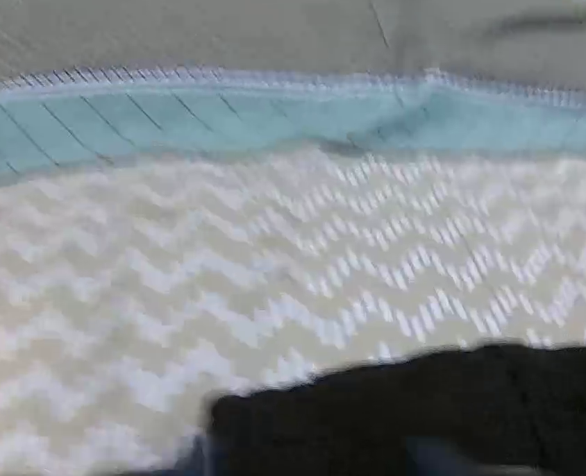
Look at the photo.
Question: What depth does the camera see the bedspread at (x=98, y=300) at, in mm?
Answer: 261 millimeters

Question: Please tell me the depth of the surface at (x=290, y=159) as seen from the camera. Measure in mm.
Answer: 378 millimeters

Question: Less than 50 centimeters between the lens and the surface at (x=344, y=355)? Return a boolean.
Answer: True

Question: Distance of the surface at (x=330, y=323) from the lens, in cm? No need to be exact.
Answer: 26 centimeters

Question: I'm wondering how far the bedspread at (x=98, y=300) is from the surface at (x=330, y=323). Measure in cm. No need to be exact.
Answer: 12 centimeters

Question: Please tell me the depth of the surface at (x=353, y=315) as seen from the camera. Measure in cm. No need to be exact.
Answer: 26 centimeters

